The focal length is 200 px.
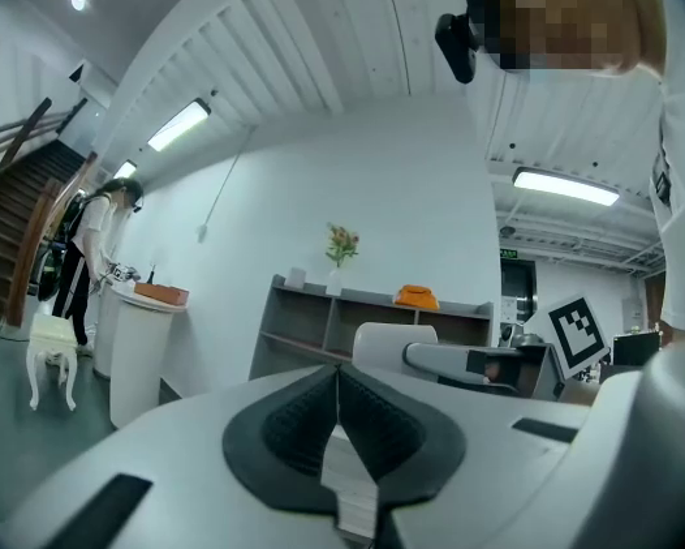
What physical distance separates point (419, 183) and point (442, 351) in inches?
38.55

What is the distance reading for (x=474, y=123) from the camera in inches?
35.92

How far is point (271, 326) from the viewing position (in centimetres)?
88.9

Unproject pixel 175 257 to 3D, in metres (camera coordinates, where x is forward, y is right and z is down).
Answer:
(1.530, -1.595, -0.145)

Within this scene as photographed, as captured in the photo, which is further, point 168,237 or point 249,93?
point 168,237

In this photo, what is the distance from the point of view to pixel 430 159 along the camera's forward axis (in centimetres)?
93.8

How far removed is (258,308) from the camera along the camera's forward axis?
1.044 meters

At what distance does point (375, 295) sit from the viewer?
0.824m

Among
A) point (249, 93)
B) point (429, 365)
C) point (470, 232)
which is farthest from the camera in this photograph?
point (249, 93)

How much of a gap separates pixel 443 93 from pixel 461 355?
184.3cm

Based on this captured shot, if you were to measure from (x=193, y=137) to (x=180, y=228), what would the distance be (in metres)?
1.352

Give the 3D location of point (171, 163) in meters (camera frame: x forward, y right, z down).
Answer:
(2.311, -2.813, -1.788)

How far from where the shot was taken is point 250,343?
1.002 meters

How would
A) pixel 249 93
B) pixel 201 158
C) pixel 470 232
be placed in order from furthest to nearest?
pixel 201 158 → pixel 249 93 → pixel 470 232

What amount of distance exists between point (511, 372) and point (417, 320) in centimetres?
55.1

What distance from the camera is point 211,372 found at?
104.5cm

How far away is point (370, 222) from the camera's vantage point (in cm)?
94.8

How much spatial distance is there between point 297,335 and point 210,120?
2522 millimetres

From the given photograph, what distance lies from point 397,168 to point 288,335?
3.436 ft

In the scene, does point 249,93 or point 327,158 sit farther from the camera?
point 249,93

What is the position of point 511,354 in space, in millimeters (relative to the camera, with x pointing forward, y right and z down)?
(128, 139, 67)

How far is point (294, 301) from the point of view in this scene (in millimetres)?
957

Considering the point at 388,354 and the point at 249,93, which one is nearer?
the point at 388,354
